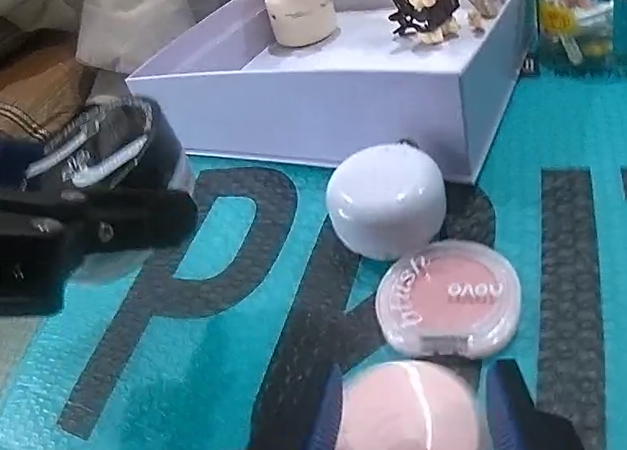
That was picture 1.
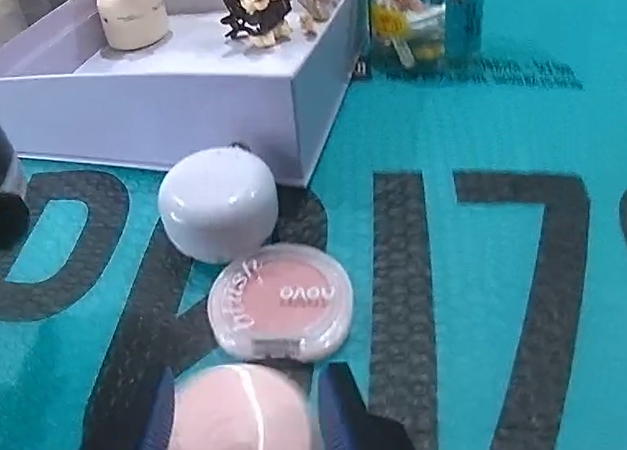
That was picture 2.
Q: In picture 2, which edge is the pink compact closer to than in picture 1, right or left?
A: Left
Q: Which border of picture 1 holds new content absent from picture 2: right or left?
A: Left
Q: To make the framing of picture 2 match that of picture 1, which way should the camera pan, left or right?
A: Left
